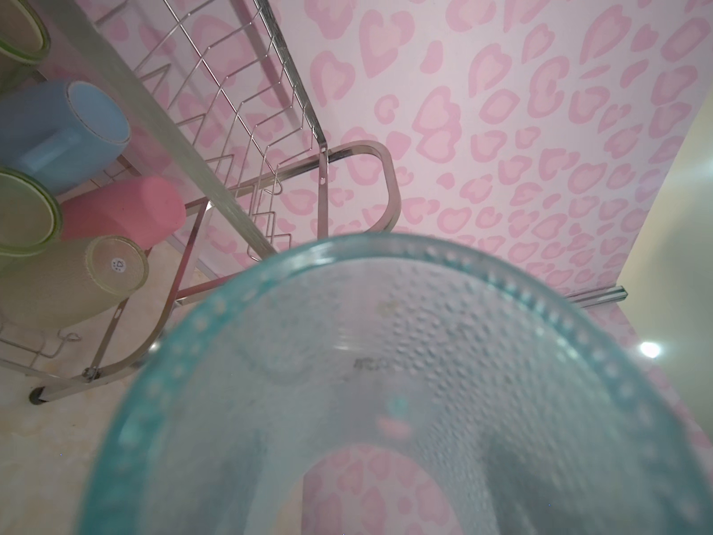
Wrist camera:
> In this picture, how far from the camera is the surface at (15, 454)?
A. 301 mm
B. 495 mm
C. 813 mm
A
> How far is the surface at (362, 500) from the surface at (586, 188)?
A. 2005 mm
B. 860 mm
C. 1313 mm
B
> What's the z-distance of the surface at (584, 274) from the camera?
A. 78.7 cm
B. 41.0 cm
A
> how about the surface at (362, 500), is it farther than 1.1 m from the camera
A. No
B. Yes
A
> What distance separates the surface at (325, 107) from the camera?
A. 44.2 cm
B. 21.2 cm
A
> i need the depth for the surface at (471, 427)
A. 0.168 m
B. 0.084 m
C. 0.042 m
B
